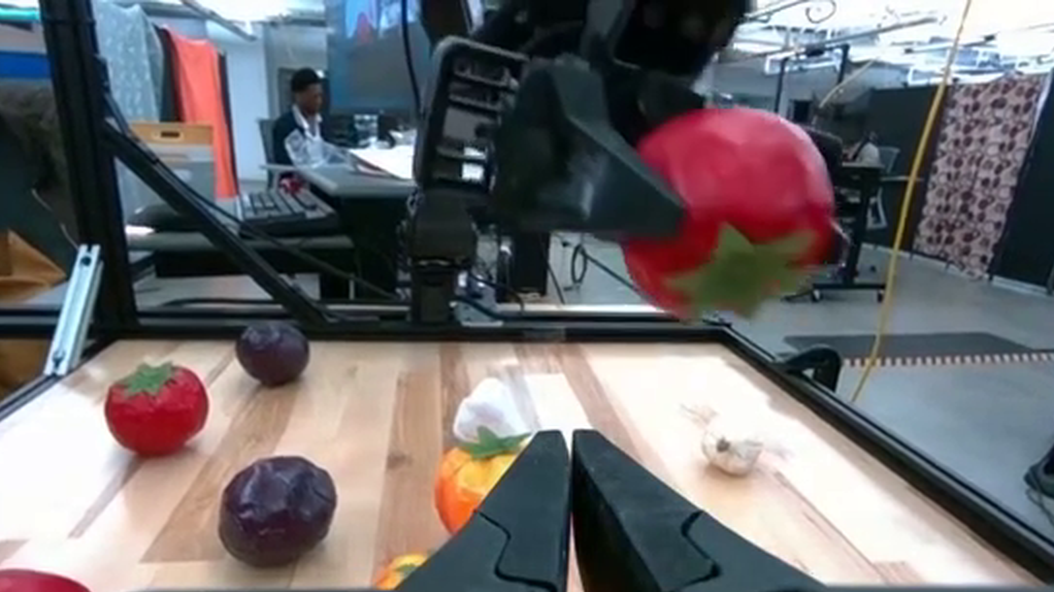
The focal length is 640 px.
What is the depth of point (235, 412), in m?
0.583
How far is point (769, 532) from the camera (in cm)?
40.8
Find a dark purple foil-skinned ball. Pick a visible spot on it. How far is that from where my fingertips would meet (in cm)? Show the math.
Where the fingertips would meet: pixel (570, 463), depth ≈ 10.9 cm
Dark purple foil-skinned ball: pixel (278, 497), depth ≈ 35.9 cm
Ahead = object depth - fingertip depth = 35.9 - 10.9 = 25.0 cm
Right of the fingertips ≈ -14.2 cm
Down from the fingertips ≈ 6.3 cm
Total distance = √(ahead² + right² + down²) = √(25.0² + (-14.2)² + 6.3²) = 29.4 cm
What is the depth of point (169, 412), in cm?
47.5
